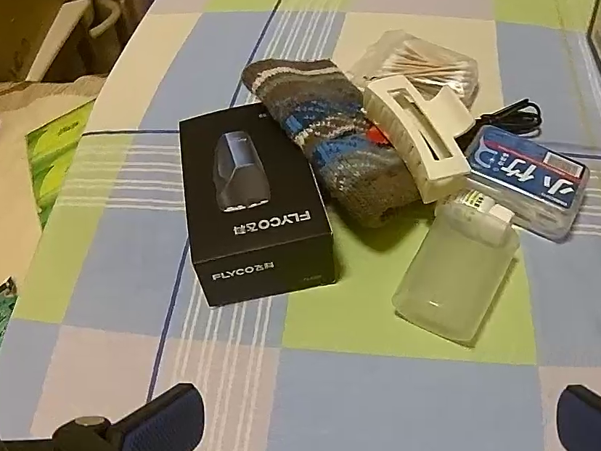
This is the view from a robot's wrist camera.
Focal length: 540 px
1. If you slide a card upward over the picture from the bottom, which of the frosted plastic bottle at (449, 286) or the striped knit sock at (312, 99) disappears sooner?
The frosted plastic bottle.
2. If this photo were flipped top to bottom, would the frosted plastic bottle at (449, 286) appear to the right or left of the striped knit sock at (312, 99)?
Right.
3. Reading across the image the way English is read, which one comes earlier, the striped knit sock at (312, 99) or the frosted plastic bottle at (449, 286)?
The striped knit sock.
